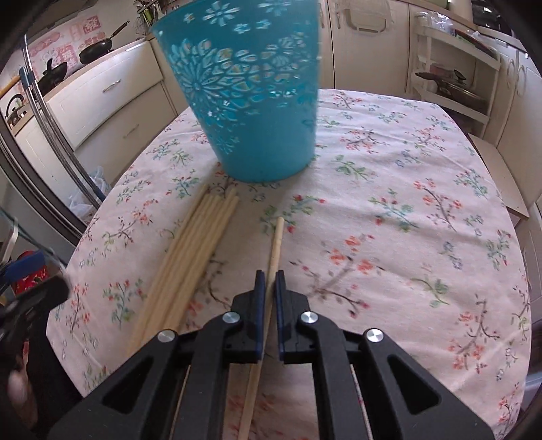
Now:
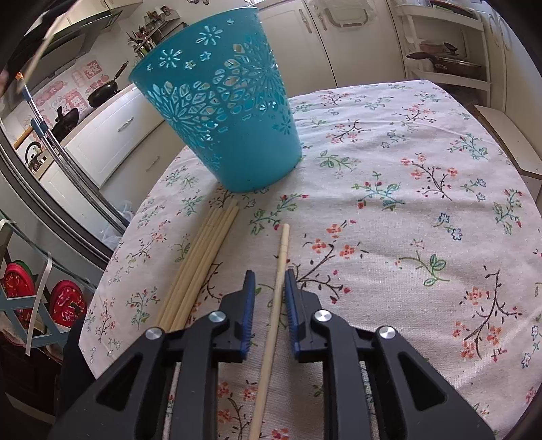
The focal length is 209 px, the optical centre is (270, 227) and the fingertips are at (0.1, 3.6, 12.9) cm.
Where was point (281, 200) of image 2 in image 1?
[295, 200]
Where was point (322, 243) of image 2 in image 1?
[340, 255]
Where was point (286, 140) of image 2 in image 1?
[308, 138]
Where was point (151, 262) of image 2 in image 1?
[135, 248]
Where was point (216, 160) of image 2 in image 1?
[231, 143]
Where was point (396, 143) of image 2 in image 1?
[410, 163]
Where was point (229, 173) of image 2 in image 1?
[242, 160]
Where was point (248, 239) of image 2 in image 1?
[257, 238]
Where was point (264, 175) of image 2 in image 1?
[279, 169]
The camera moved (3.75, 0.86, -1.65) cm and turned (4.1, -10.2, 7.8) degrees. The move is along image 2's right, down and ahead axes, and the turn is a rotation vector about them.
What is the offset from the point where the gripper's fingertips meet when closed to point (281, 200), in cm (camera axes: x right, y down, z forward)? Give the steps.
In image 1: (295, 200)
Lens distortion: small
Corrected for the turn = (295, 200) rotated by (-4.1, 10.2, -7.8) degrees = (330, 209)
Parallax in x = 330 - 281 = 49 px
Pixels from centre = 330 - 270 = 60 px
Depth = (focal length × move right - pixels from centre × move ahead) / parallax = (209 × 3.75 - 60 × (-1.65)) / 49 = (783.75 - (-99)) / 49 = 882.75 / 49 = 18.0 cm
Right of the camera = (x - centre x) × depth / focal length = (281 - 270) × 18.0 / 209 = 0.9 cm
Down from the camera = (y - centre y) × depth / focal length = (200 - 227) × 18.0 / 209 = -2.3 cm
Offset = (right, down, depth) - fingertips = (0.9, -2.3, 18.0) - (0.1, 3.6, 12.9) = (0.8, -5.9, 5.1) cm
Would closing now pinch that exact spot? no
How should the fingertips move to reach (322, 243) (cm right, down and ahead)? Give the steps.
In image 1: (340, 255)
Lens distortion: small
Corrected for the turn = (340, 255) rotated by (-4.1, 10.2, -7.8) degrees = (390, 260)
Parallax in x = 390 - 322 = 68 px
Pixels from centre = 390 - 270 = 120 px
Depth = (focal length × move right - pixels from centre × move ahead) / parallax = (209 × 3.75 - 120 × (-1.65)) / 68 = (783.75 - (-198)) / 68 = 981.75 / 68 = 14.4 cm
Right of the camera = (x - centre x) × depth / focal length = (322 - 270) × 14.4 / 209 = 3.6 cm
Down from the camera = (y - centre y) × depth / focal length = (243 - 227) × 14.4 / 209 = 1.1 cm
Offset = (right, down, depth) - fingertips = (3.6, 1.1, 14.4) - (0.1, 3.6, 12.9) = (3.5, -2.5, 1.5) cm
Would closing now pinch that exact spot? no
